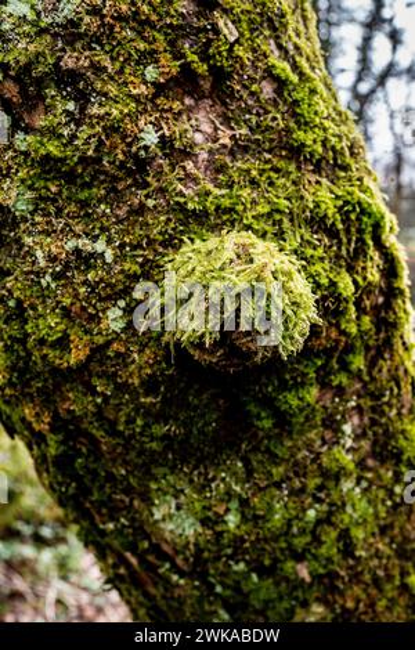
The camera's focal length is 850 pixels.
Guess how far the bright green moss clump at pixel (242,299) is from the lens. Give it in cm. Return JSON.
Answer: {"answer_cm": 45.3}
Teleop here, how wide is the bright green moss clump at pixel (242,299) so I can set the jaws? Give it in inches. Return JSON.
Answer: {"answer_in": 3.3}
